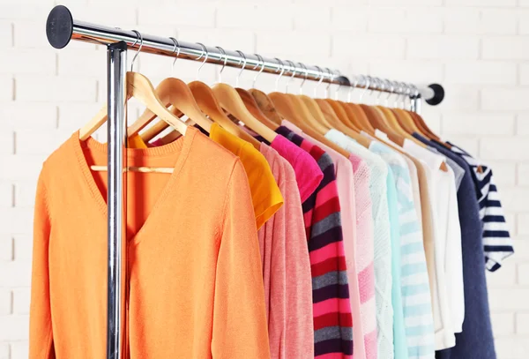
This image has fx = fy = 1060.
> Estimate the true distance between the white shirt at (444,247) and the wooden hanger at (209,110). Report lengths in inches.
31.8
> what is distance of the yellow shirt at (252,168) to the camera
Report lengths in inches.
88.0
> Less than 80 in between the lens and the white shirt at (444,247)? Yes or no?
No
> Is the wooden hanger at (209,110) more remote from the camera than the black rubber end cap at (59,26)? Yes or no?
Yes
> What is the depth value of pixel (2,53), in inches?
137.4
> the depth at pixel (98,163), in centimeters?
234.3
